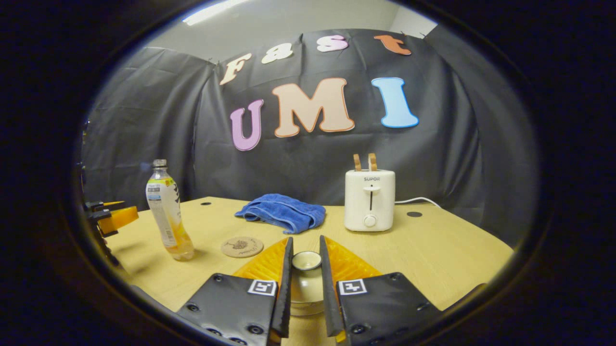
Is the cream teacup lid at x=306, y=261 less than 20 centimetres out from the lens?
Yes
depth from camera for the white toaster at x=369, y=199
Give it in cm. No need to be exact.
36 centimetres
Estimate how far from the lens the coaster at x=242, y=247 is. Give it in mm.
281 millimetres
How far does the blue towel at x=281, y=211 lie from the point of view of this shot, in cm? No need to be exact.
44 centimetres
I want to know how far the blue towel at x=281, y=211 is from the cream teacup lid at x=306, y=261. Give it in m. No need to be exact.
0.34 metres
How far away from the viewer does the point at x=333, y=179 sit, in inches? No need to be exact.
27 inches
